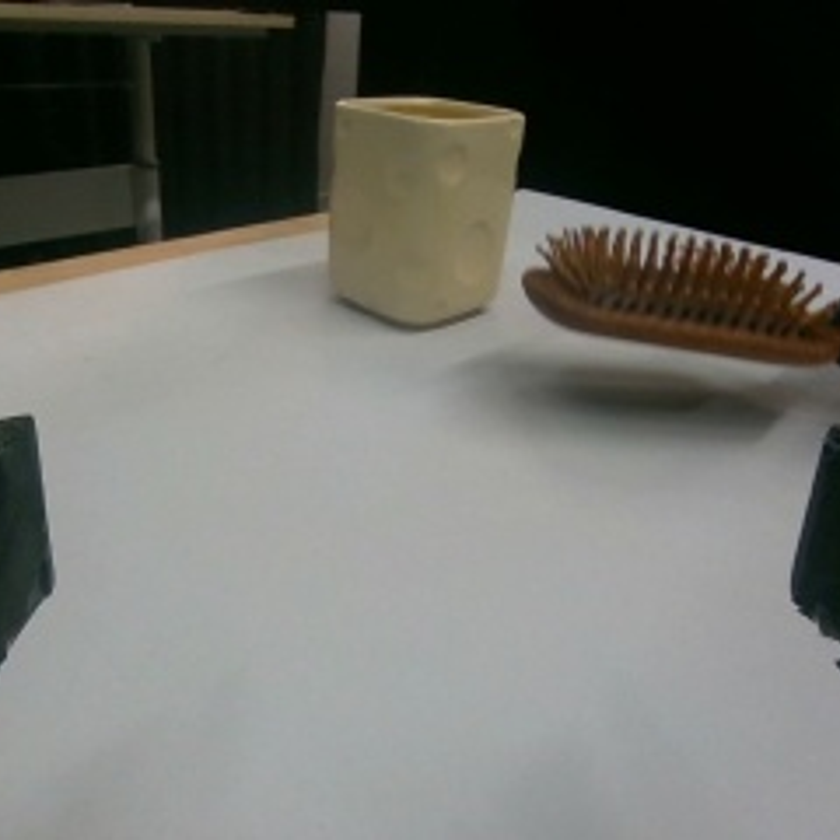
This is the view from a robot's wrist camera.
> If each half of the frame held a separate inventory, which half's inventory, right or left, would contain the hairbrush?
right
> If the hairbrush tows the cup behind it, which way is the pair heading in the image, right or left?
right
